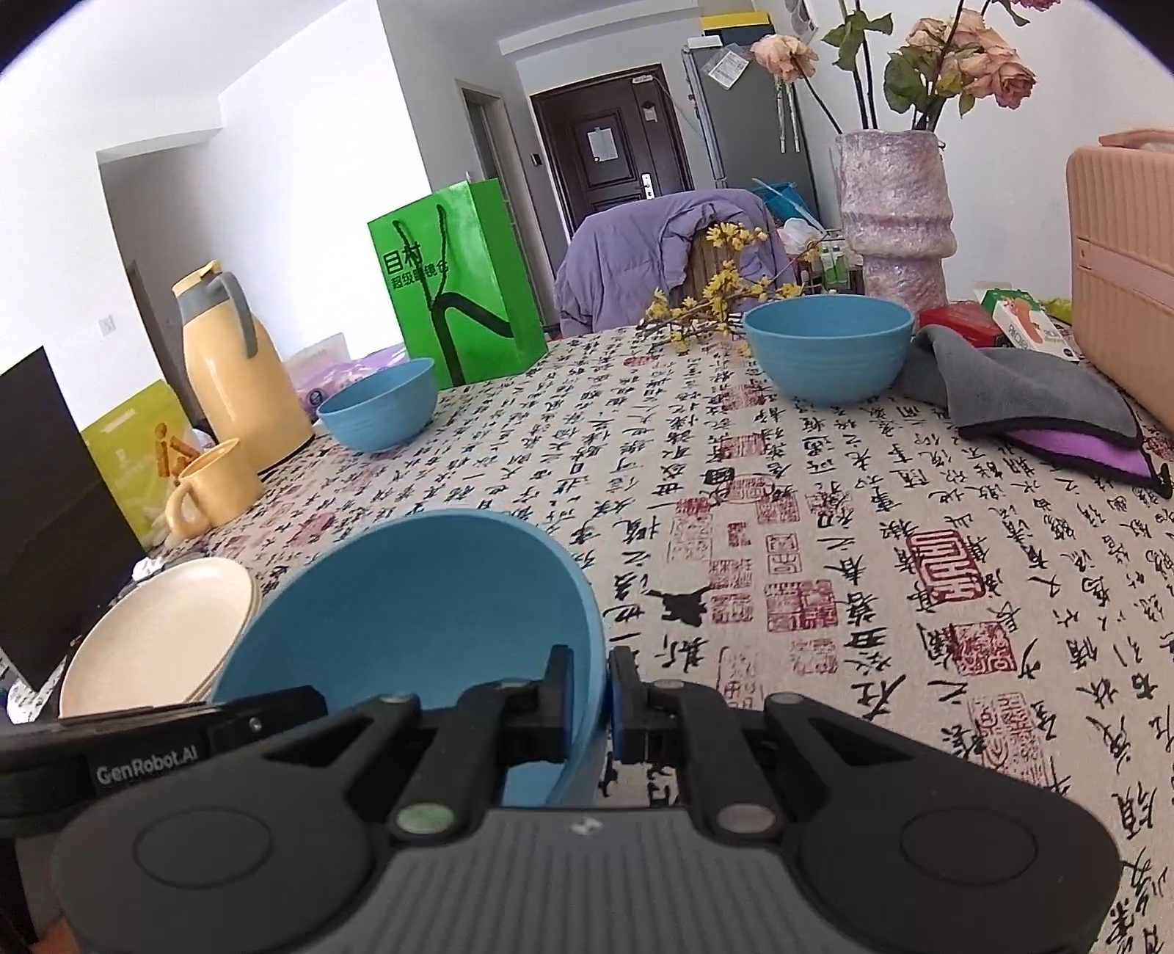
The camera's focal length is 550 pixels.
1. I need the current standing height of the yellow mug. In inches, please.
3.0 in
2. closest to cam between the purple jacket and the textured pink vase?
the textured pink vase
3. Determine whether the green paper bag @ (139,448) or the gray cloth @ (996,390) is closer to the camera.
the gray cloth
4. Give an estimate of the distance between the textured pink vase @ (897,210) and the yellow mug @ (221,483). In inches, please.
32.2 in
